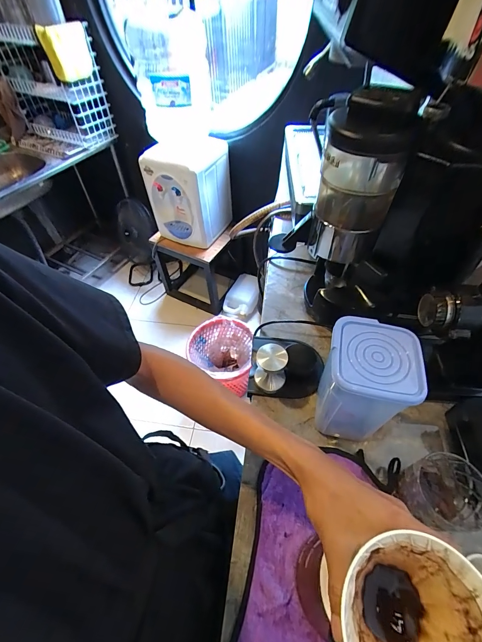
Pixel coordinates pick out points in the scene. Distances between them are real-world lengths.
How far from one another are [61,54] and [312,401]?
5.223 feet

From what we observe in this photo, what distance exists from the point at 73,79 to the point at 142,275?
3.534ft

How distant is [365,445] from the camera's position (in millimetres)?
480

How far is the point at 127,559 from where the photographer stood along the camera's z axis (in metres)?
0.26

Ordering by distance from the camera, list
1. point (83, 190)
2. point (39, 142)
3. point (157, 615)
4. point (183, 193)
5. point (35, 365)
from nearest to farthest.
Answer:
point (35, 365)
point (157, 615)
point (183, 193)
point (39, 142)
point (83, 190)

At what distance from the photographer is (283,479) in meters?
0.44

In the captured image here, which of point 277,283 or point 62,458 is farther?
point 277,283

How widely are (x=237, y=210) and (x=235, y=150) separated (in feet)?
0.99

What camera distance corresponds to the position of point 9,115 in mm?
1421

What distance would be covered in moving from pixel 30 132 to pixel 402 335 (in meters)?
1.97

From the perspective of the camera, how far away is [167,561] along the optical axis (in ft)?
1.03

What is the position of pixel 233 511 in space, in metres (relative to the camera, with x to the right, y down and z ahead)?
(-0.013, 0.332, 0.510)

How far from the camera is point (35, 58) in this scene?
136.4 cm

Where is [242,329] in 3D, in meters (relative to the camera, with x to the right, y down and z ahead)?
(0.007, 0.041, 1.418)

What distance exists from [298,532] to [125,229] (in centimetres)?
178.6

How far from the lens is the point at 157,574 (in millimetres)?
297

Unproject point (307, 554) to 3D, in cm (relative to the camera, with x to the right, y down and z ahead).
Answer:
(8.3, 29.4, 36.8)

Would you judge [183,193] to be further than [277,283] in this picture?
Yes

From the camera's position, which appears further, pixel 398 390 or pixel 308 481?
pixel 398 390

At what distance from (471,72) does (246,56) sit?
2579 mm

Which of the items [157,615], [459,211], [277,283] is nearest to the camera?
[157,615]

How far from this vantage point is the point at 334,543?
0.836ft

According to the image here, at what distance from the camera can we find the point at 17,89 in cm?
136.3
